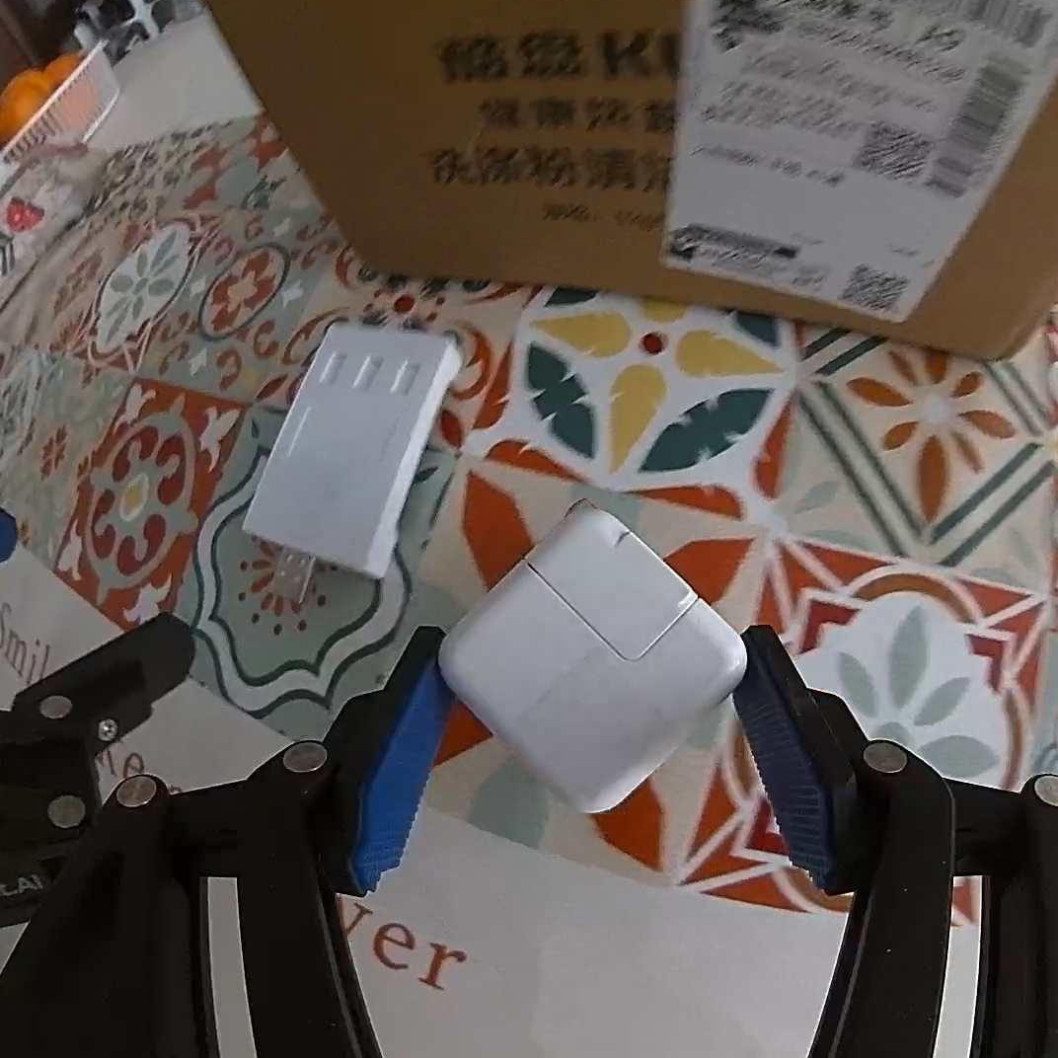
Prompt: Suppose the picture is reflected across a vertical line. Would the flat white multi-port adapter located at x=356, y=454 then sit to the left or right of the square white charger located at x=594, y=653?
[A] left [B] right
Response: [B] right

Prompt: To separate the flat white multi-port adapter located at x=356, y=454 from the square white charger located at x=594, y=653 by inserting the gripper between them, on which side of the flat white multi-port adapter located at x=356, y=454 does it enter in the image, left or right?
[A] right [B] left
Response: [A] right

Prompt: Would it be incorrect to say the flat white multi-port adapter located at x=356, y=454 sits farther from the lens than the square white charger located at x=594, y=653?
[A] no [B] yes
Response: [A] no

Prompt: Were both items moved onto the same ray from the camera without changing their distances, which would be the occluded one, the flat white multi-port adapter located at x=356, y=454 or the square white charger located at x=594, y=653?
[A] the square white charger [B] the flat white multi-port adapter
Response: [B] the flat white multi-port adapter

